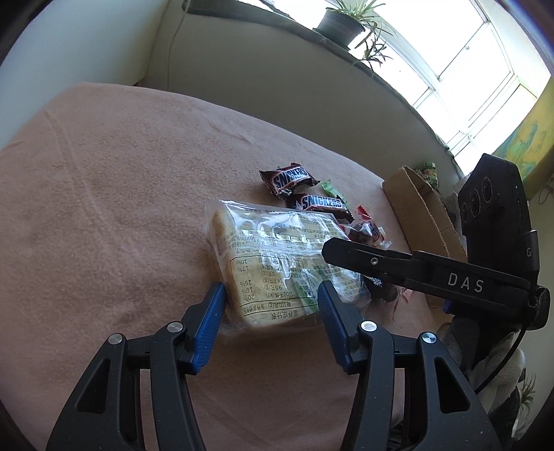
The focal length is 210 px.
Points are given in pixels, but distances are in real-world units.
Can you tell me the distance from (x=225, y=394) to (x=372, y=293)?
6.68 inches

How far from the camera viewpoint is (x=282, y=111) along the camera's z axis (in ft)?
2.101

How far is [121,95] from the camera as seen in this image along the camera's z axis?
0.634 feet

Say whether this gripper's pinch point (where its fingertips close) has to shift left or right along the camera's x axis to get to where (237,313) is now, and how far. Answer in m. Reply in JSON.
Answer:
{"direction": "left", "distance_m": 0.018}

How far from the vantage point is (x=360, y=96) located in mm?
583

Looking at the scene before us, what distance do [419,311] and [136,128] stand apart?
0.423m

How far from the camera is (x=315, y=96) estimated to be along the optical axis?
1.951ft

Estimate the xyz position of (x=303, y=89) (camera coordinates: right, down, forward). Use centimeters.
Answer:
(9.9, -45.2, 57.2)

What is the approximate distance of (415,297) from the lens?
242mm

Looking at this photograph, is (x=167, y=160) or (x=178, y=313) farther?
(x=167, y=160)

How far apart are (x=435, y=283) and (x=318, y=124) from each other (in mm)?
735

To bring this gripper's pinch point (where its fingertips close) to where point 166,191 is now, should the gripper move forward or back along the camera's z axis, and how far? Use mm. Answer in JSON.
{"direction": "forward", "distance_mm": 31}

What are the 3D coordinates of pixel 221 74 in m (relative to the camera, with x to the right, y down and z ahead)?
(-0.159, -0.475, 0.511)

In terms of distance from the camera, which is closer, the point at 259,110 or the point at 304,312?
the point at 304,312

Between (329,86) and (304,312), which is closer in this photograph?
(304,312)

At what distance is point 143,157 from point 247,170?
0.360 feet

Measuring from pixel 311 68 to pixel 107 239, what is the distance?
26.71 inches

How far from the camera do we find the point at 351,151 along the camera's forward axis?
788 millimetres

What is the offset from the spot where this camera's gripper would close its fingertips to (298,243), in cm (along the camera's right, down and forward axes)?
(1.8, -2.6, 1.2)

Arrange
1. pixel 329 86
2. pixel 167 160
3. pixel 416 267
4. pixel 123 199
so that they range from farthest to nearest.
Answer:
pixel 329 86
pixel 167 160
pixel 123 199
pixel 416 267

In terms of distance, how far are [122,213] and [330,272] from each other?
0.526 ft

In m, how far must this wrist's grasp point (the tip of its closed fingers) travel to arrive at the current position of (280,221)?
0.045

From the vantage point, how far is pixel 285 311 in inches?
4.27

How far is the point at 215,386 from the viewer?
10.1 cm

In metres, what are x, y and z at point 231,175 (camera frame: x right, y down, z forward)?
(-0.042, -0.054, 0.205)

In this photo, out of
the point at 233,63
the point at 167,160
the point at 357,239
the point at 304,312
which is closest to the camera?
the point at 304,312

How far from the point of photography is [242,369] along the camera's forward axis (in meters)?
0.115
